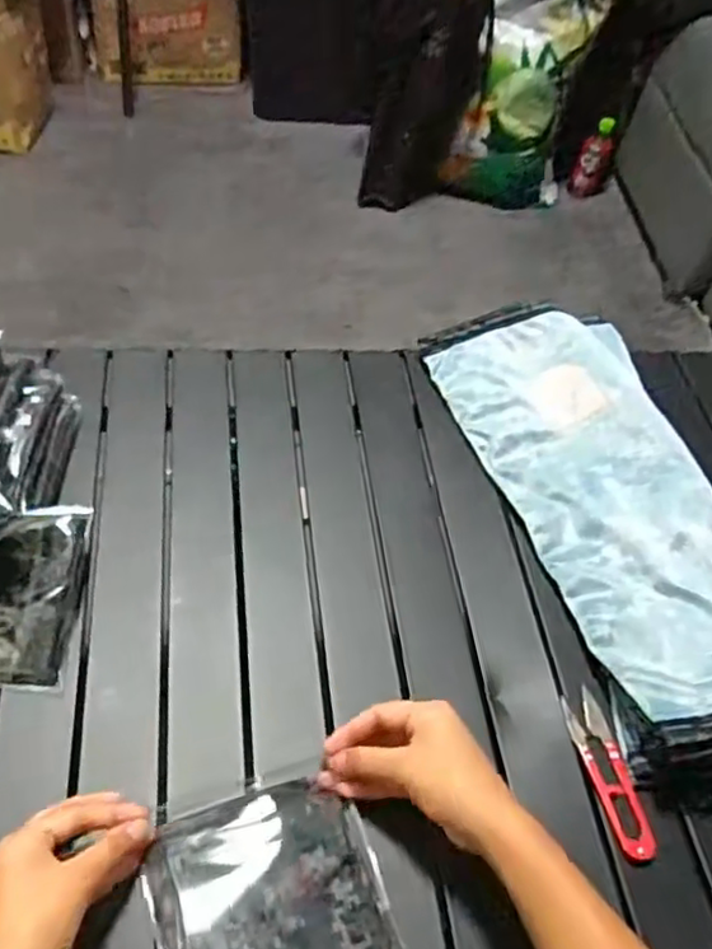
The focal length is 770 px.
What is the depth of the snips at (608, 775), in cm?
54.1
